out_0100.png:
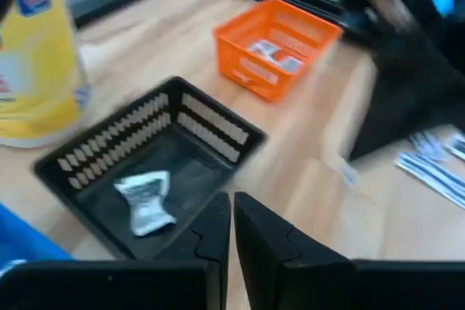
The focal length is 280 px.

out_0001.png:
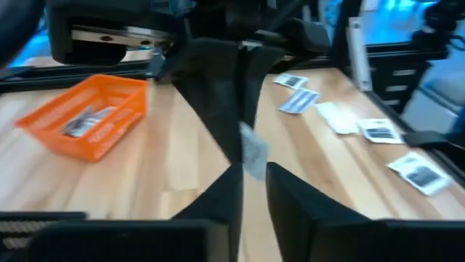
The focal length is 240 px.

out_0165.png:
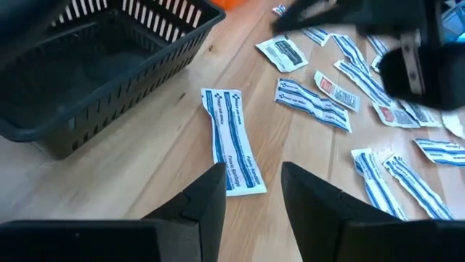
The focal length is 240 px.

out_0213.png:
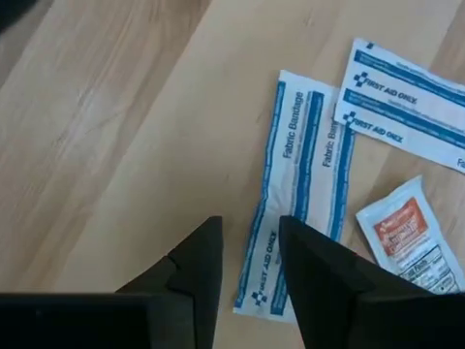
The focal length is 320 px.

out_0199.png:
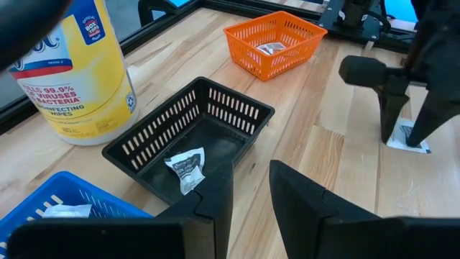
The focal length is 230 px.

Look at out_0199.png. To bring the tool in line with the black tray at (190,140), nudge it left.
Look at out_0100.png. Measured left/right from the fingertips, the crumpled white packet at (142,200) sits 2.7 in left.
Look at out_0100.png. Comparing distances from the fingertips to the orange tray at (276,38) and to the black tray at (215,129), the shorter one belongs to the black tray.
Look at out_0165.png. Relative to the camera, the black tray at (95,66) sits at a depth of 7.2 in.
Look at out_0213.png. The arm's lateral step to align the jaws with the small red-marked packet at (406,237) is 2.4 in right.
